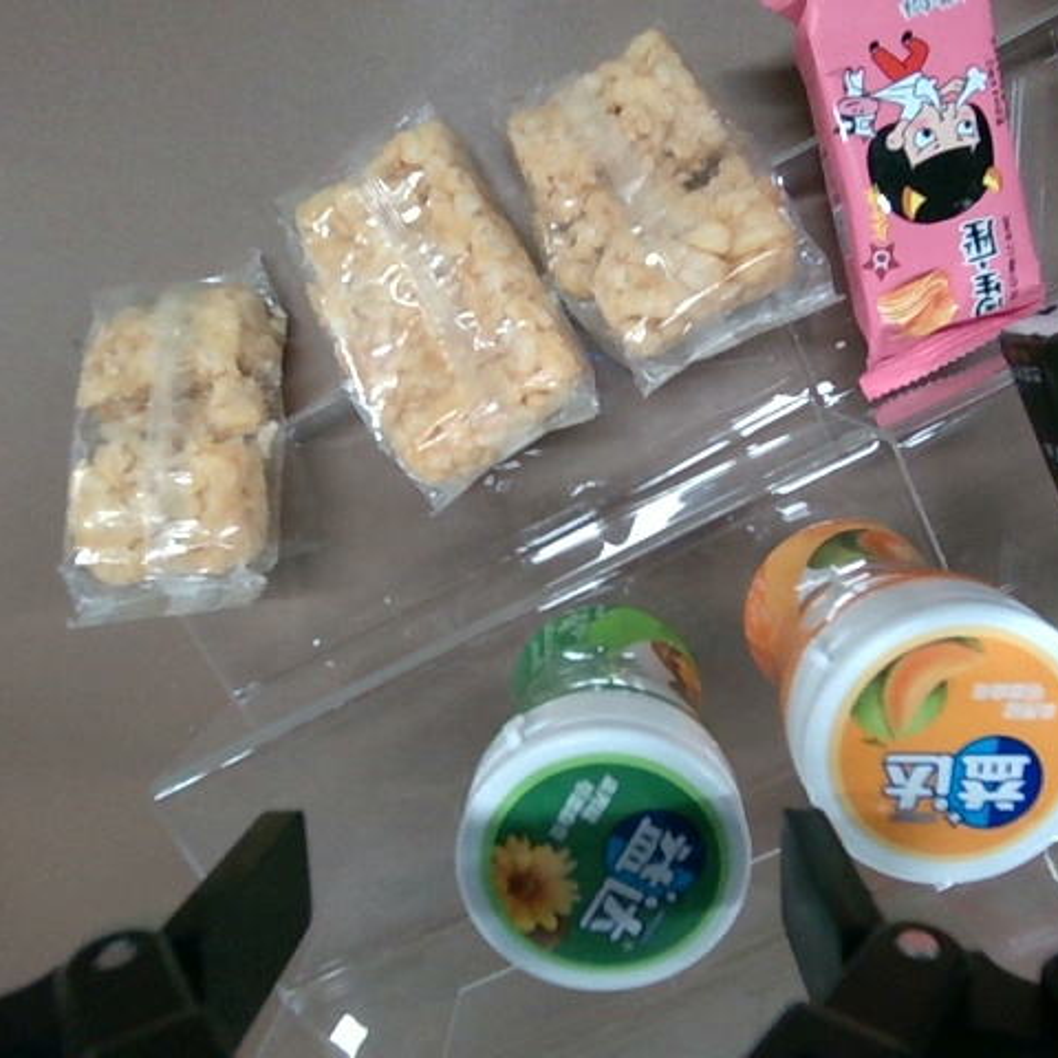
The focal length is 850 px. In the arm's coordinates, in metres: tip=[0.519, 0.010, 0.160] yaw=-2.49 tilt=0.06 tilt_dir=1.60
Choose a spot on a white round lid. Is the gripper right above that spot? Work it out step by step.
White round lid: at (600, 854)
Going straight down, the gripper lands at: (551, 822)
Gap right in the image ≈ 0.009 m
Gap up in the image ≈ -0.005 m
Image right, in the arm's axes = (cos(yaw), sin(yaw)) = (cos(-2.49), sin(-2.49)) = (-0.795, -0.606)
Image up, in the arm's axes = (-sin(yaw), cos(yaw)) = (0.606, -0.795)
Move = gap right × image right + gap up × image up = 0.009 × (-0.795, -0.606) + (-0.005) × (0.606, -0.795) = (-0.010, -0.001) m
Target = tip + move = (0.519, 0.010) + (-0.010, -0.001) = (0.509, 0.009) m
Length of the move = √((-0.010)² + (-0.001)²) = 0.010 m
Lined up (within 0.02 m)? 0.010 < 0.02, so yes
